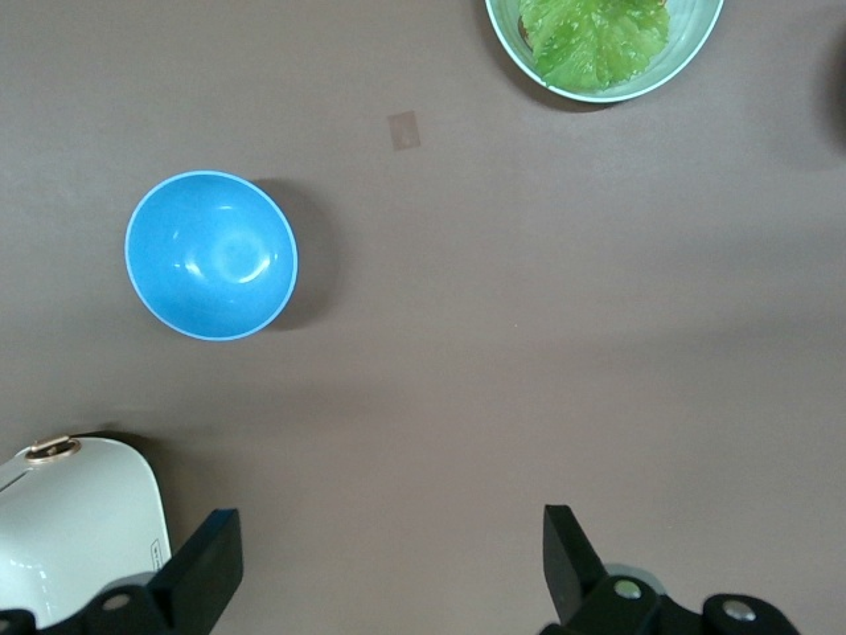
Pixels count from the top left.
For this photo, is the white appliance or the blue bowl closer to the camera?
The white appliance is nearer.
How wide must the gripper open to fit around the blue bowl?
roughly 131 millimetres
